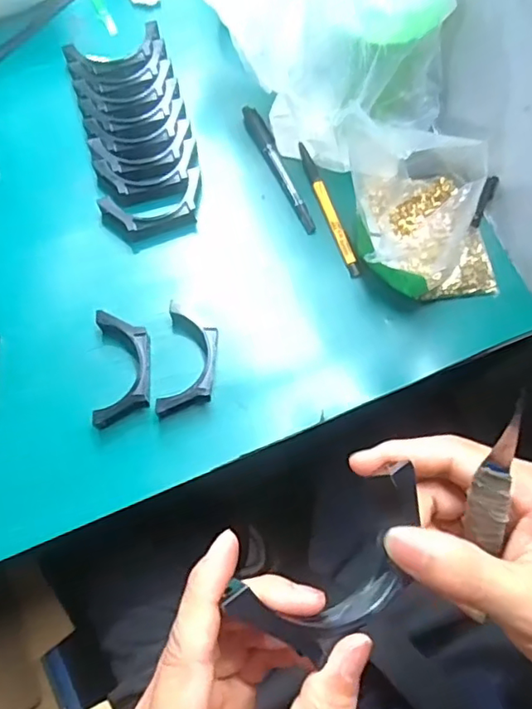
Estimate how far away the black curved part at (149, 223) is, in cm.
49.8
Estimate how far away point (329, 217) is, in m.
0.50
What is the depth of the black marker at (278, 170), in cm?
51.5
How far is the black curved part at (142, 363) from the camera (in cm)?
45.0
